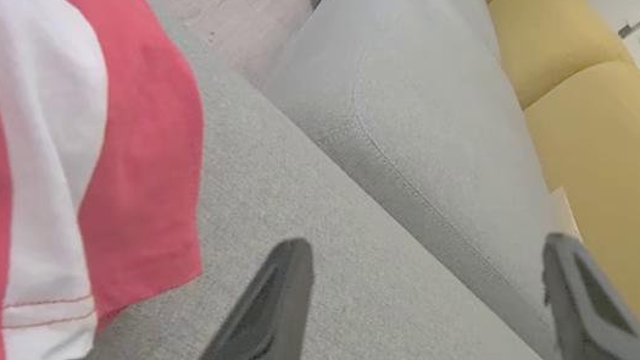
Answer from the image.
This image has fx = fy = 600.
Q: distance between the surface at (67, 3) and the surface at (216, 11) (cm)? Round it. 122
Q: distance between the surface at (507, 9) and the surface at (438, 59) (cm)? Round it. 160
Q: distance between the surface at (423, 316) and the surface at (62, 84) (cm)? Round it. 30
